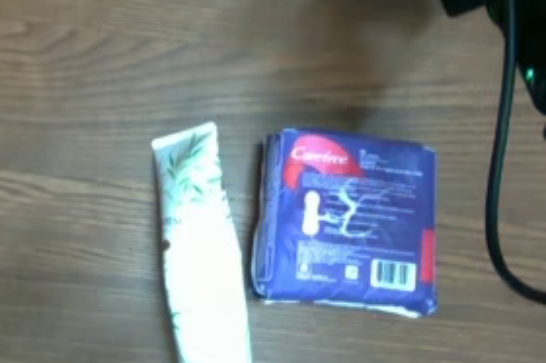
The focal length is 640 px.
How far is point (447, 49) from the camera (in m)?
0.564
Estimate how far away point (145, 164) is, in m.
0.499
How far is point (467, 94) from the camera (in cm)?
55.7
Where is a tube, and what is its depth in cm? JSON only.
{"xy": [203, 266], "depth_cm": 44.0}
